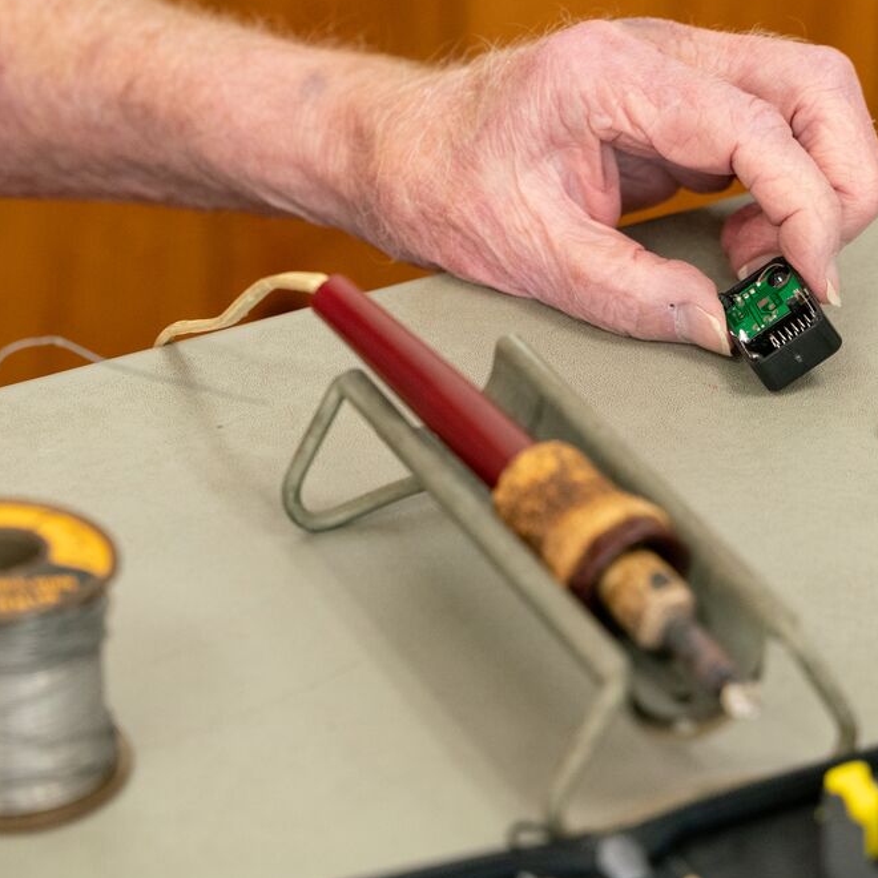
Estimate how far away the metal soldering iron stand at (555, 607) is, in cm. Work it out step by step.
Edge pixels: (328, 387), (849, 750)
Real span ≈ 16.9 cm
Span in the image = sqrt((849 - 328)^2 + (750 - 387)^2) = 635 px
Focal length ≈ 4940 px
Depth = focal length * real span / span in the image = 4940 * 16.9 / 635 = 131.5 cm
